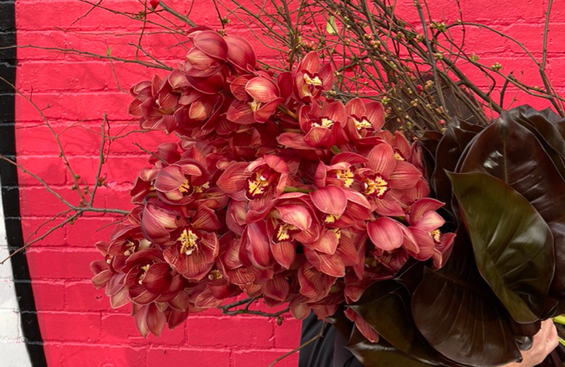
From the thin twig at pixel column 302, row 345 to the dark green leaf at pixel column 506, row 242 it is 0.41 m.
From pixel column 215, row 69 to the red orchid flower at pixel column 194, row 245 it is 0.24 m.
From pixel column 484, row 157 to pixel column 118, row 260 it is 0.54 m.
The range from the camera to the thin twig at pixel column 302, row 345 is 1.27 m.
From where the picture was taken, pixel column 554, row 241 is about 1.05 m away.
